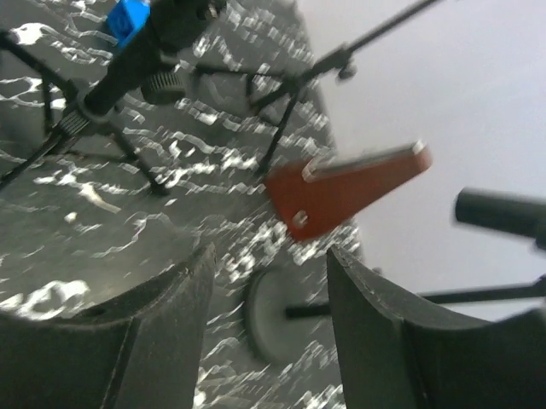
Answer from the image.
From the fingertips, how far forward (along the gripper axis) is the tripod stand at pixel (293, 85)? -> Around 30.5 centimeters forward.
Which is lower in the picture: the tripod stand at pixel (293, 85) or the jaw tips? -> The jaw tips are lower in the picture.
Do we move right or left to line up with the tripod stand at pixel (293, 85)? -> Right.
